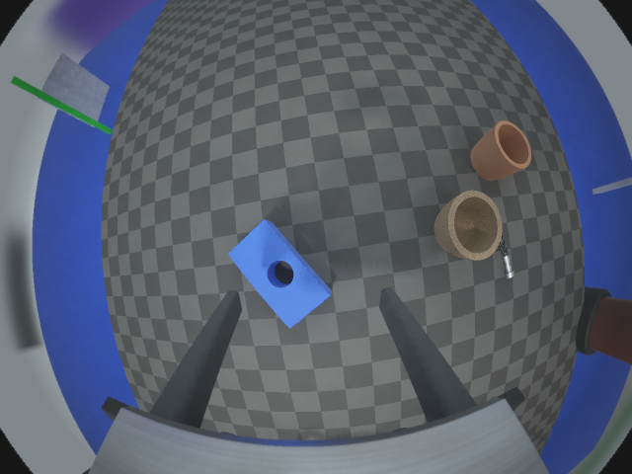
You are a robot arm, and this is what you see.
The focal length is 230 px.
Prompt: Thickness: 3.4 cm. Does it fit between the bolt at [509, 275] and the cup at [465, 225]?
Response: No

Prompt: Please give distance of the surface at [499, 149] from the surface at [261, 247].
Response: 18.7 cm

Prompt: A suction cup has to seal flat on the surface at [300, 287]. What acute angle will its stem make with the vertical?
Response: 0 deg

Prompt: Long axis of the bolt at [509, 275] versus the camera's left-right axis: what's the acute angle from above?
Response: 70 deg

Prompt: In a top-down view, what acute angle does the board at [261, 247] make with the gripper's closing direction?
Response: 49 deg

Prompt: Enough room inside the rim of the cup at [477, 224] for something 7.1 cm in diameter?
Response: No

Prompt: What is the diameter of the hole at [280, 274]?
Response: 1.9 cm

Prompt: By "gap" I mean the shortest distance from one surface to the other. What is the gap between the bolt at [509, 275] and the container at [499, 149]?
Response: 4.5 cm

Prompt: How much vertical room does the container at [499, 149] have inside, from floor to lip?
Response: 4.1 cm

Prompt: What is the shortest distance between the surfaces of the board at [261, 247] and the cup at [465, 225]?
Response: 8.6 cm

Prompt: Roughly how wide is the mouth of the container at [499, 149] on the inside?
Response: 3.4 cm

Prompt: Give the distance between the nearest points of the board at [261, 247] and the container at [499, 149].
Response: 16.0 cm

